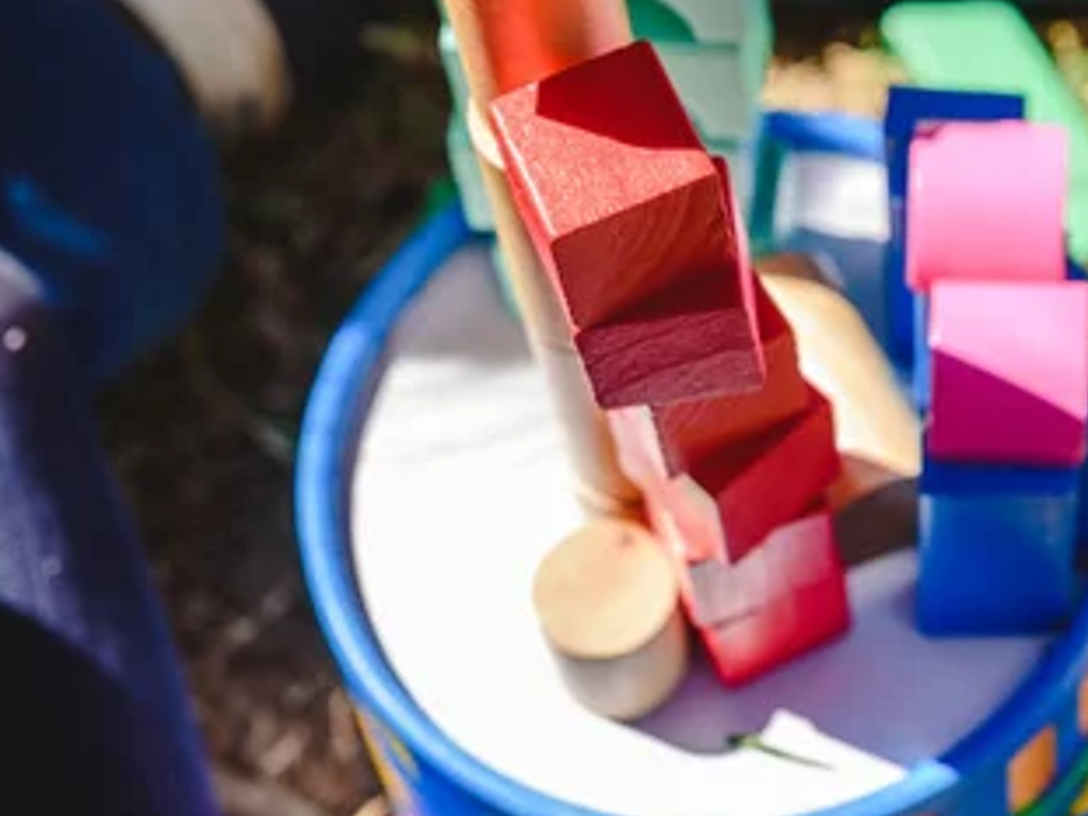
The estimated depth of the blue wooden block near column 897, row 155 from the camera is 27.6 inches.
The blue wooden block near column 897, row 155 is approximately 1.1 inches in width.
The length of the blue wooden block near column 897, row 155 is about 2.0 inches.
